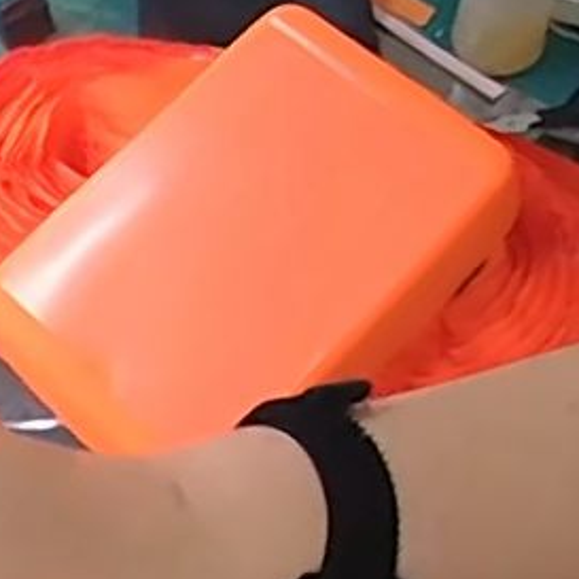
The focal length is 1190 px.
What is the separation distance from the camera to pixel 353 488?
0.29 meters

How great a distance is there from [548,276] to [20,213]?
0.993 ft

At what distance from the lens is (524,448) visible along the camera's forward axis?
0.32 metres

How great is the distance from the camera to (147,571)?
0.24m

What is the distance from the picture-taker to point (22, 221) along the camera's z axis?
2.252ft

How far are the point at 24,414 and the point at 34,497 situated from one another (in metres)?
0.50

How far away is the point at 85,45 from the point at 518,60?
0.33 metres

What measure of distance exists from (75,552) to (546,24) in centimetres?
71.1

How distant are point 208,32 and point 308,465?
2.214ft

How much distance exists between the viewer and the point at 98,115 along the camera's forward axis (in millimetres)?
723

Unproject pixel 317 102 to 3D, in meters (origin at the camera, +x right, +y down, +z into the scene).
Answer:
(0.015, -0.105, 0.660)

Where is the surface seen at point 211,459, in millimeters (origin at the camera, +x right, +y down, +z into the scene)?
(-18, 39, 279)

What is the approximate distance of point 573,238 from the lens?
67.0cm

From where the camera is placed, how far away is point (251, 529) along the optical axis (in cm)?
26.7

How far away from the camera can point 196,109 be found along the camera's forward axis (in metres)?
0.67

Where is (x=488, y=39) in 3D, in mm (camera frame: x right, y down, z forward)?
(145, -183, 862)

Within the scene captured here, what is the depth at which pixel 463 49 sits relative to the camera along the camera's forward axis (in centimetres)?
87.8

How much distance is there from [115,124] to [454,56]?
0.946 feet
